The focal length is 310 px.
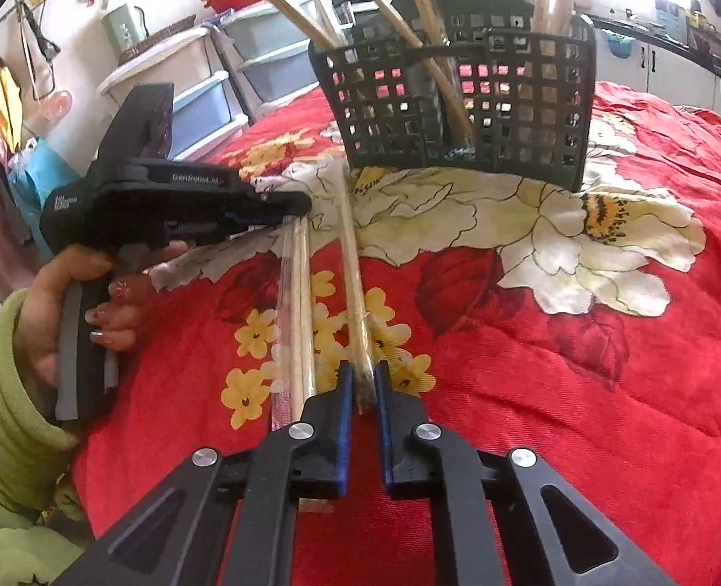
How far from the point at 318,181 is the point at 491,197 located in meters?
0.132

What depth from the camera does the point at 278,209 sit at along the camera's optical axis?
0.650 feet

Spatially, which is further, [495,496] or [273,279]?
[273,279]

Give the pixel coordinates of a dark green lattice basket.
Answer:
[467, 104]

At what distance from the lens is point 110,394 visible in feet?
0.484

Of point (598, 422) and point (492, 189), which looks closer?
point (598, 422)

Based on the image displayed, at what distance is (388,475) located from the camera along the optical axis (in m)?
0.063

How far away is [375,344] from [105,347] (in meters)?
0.160

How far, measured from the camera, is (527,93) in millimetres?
128

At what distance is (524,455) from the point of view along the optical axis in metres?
0.060

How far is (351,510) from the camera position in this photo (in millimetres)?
89

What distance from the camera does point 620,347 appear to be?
9.5 centimetres

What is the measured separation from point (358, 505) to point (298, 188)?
22.0cm

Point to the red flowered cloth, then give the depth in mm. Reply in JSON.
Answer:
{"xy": [594, 367], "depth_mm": 95}

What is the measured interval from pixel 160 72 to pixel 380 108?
800mm

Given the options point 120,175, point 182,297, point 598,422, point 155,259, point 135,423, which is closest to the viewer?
point 598,422

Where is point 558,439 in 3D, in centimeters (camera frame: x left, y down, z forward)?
(-7.0, 5.2, 8.4)

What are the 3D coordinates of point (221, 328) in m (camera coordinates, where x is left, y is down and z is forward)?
(0.077, 0.020, 0.160)

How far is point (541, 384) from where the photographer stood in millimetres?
99
